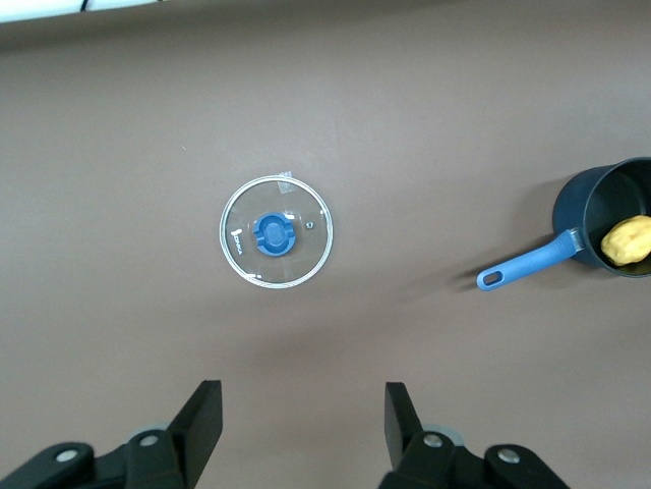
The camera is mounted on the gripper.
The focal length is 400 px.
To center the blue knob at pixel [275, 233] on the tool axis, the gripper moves 6.6 cm left and 4.9 cm up.
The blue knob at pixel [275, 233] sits 40.5 cm from the gripper's fingertips.
